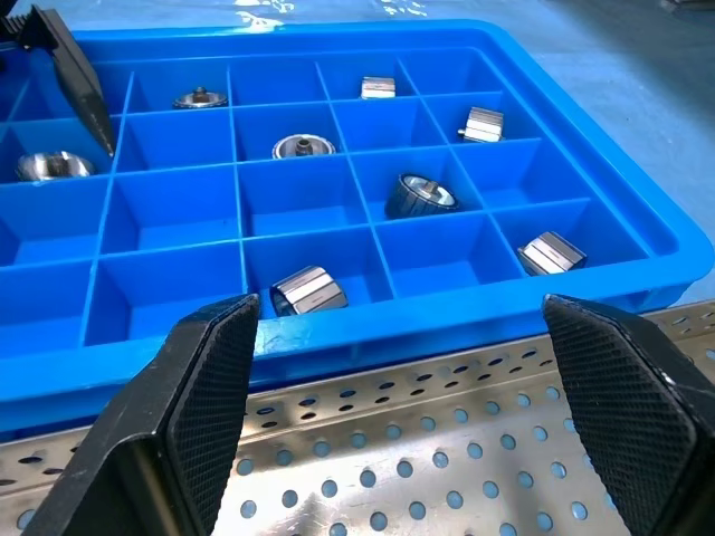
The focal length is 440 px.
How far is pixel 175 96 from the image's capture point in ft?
0.87

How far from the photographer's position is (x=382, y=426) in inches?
6.79

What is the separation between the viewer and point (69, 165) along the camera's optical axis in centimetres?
21.1

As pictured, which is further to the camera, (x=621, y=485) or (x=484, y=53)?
(x=484, y=53)

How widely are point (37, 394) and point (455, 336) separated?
0.12m

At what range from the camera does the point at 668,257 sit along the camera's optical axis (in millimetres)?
164

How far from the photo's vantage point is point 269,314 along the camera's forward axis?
18.7 centimetres

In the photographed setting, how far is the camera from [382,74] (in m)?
0.29

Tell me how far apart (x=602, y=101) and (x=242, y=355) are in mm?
383

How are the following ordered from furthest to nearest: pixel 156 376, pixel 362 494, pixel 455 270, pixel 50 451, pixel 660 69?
pixel 660 69, pixel 455 270, pixel 362 494, pixel 50 451, pixel 156 376

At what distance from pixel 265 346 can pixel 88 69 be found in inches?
7.26

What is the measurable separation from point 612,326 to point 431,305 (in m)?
0.07

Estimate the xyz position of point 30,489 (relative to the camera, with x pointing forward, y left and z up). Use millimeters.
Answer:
(141, 105, -73)

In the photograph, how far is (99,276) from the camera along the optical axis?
16.1 cm

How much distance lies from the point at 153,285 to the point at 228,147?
0.328ft

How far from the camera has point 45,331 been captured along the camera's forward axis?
174mm

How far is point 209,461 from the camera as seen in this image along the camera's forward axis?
0.07m

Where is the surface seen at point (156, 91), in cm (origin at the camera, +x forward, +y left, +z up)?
(26.1, 11.7, 10.6)

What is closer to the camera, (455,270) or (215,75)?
(455,270)

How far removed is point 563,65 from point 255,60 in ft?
0.95

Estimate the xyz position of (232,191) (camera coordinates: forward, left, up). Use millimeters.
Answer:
(213, 57, 37)

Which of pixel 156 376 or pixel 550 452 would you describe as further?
pixel 550 452

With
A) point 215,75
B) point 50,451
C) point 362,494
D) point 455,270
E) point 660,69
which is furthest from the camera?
point 660,69
